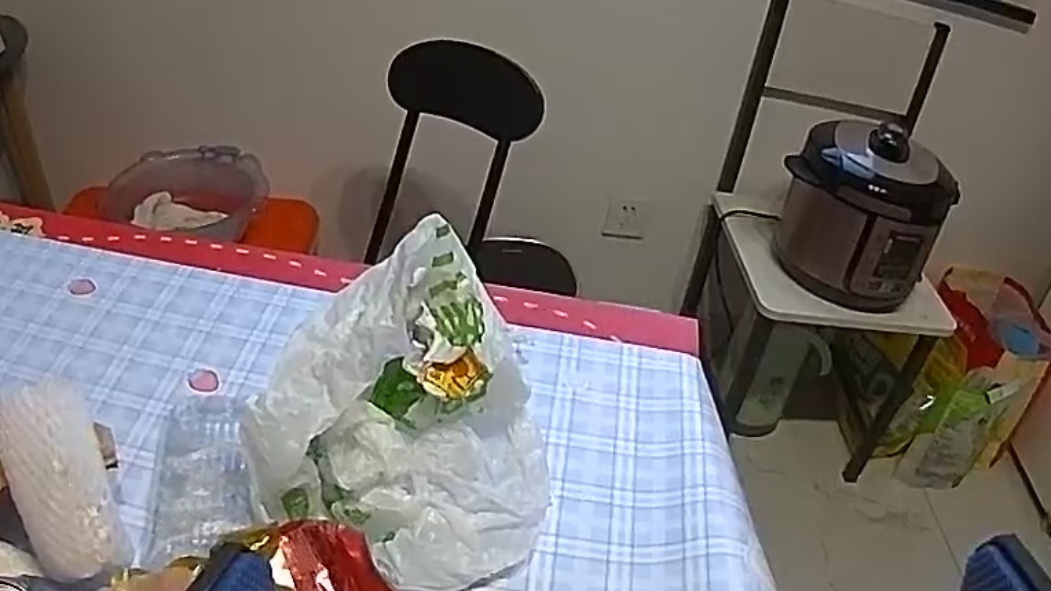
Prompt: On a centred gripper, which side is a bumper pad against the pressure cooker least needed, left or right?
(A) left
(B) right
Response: A

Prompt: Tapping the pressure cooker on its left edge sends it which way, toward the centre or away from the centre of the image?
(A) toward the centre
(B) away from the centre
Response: B

